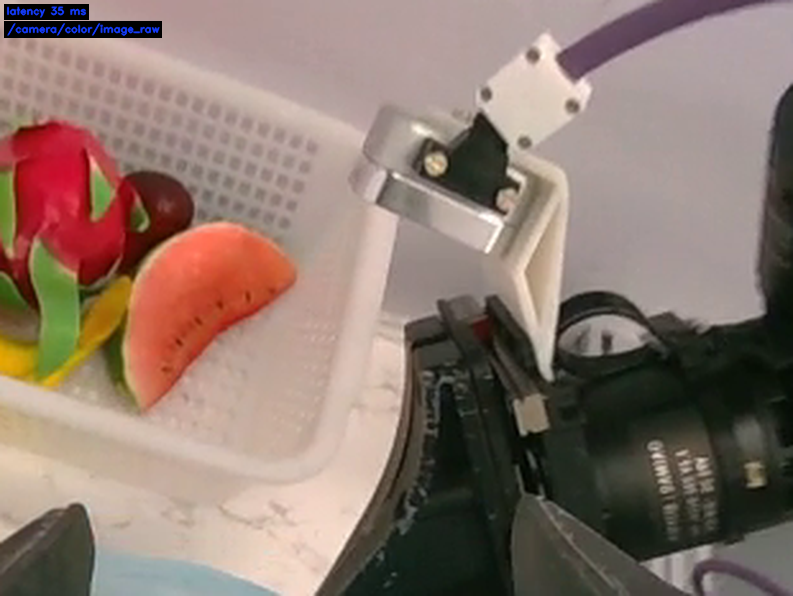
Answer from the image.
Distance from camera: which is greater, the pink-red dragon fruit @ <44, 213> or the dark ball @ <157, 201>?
The dark ball

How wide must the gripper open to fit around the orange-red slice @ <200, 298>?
Approx. 0.065 m

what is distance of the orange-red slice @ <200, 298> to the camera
Approx. 0.592 m

